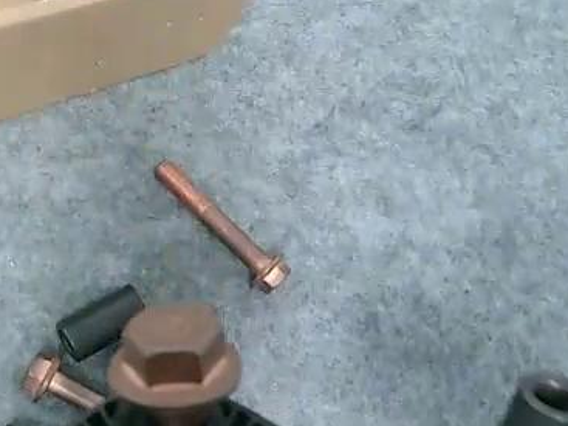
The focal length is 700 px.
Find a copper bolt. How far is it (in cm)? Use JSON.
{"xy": [270, 270], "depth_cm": 30.2}
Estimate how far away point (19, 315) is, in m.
0.28
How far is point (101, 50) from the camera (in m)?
0.28
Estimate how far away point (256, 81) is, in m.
0.34
